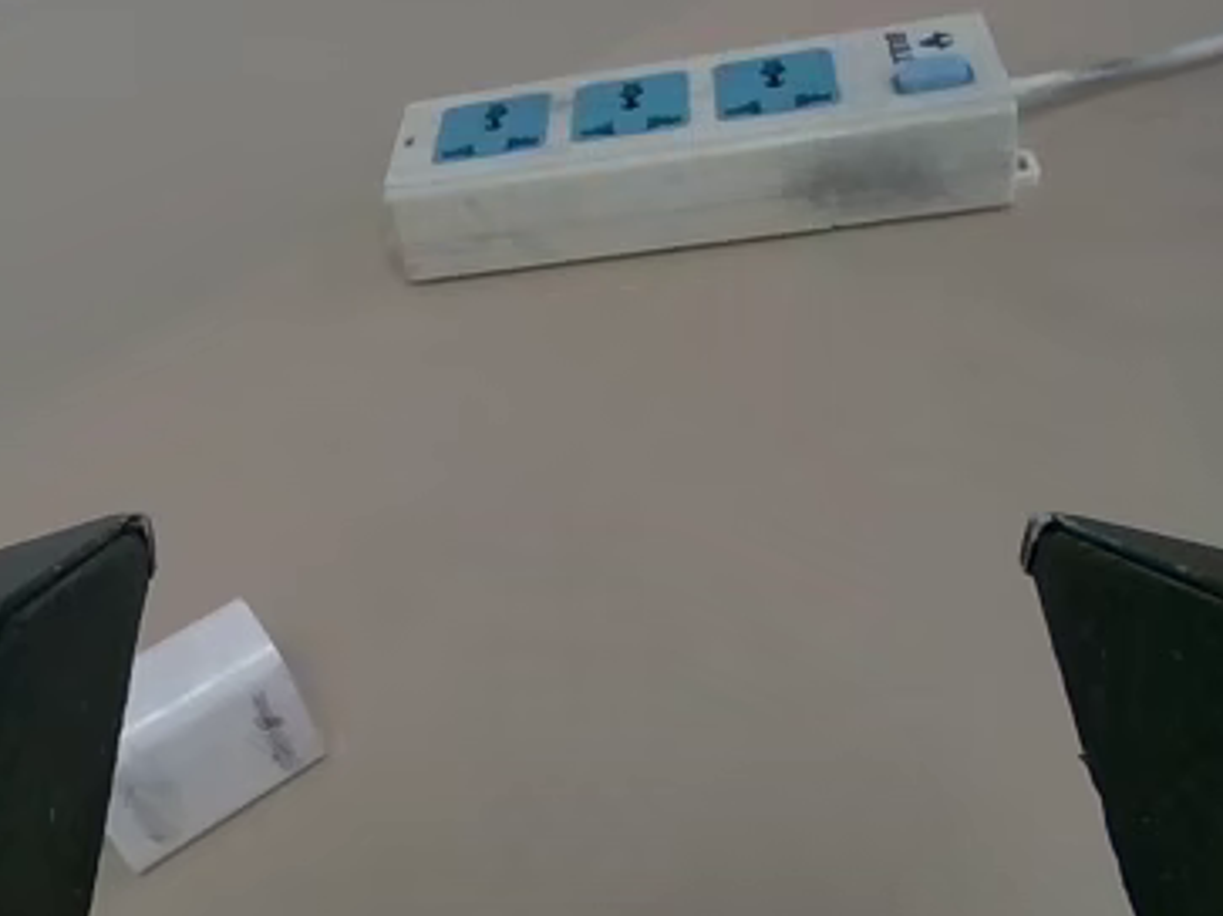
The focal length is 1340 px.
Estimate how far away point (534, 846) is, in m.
0.24
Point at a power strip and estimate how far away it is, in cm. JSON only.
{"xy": [813, 136], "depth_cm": 34.5}
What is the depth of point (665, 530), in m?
0.30
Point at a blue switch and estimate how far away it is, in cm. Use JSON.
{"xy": [934, 72], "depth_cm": 34.7}
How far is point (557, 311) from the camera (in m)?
0.36
